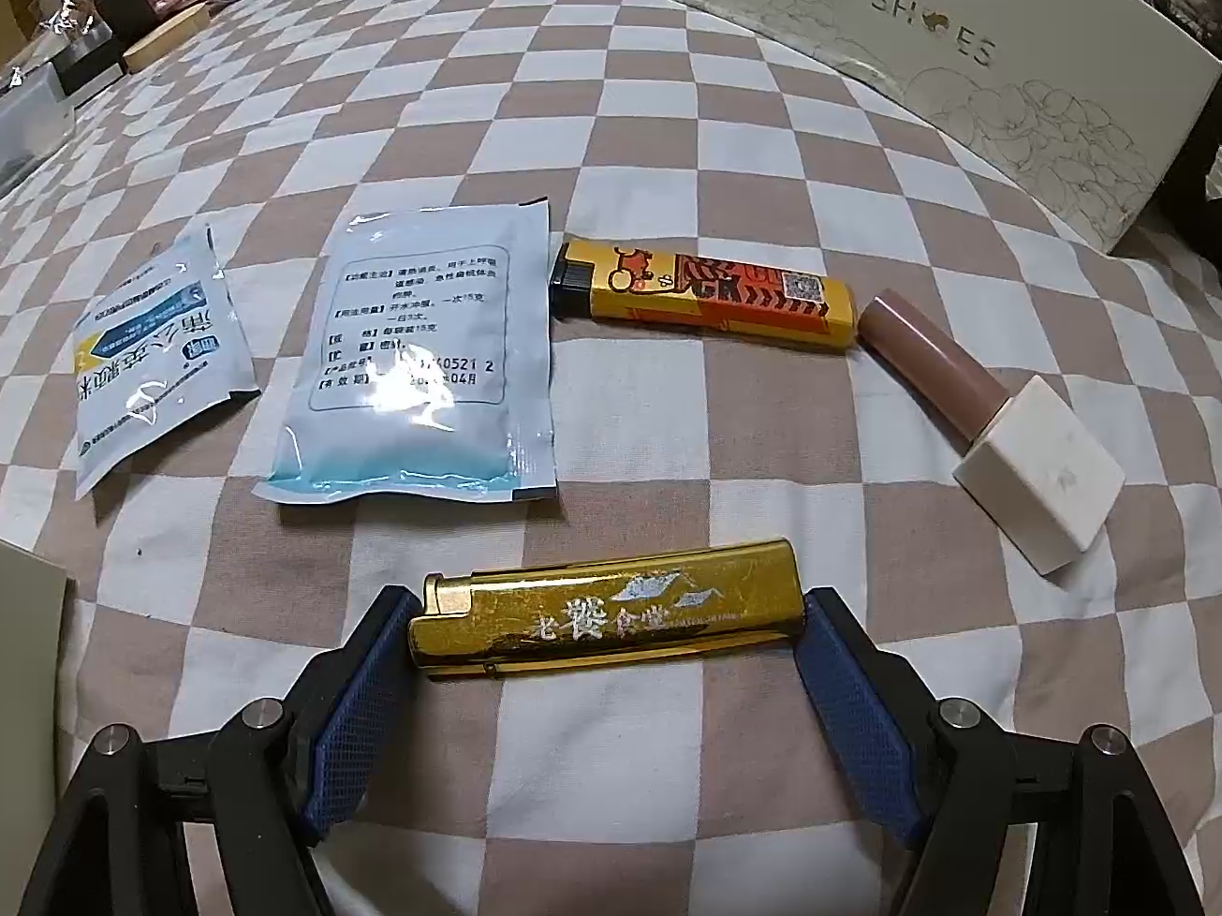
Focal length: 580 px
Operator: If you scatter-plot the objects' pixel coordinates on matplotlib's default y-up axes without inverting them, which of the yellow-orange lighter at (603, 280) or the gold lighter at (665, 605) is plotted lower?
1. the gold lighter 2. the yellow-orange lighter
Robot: 2. the yellow-orange lighter
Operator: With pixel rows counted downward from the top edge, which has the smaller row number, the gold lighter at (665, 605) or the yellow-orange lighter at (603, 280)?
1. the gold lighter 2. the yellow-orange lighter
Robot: 2. the yellow-orange lighter
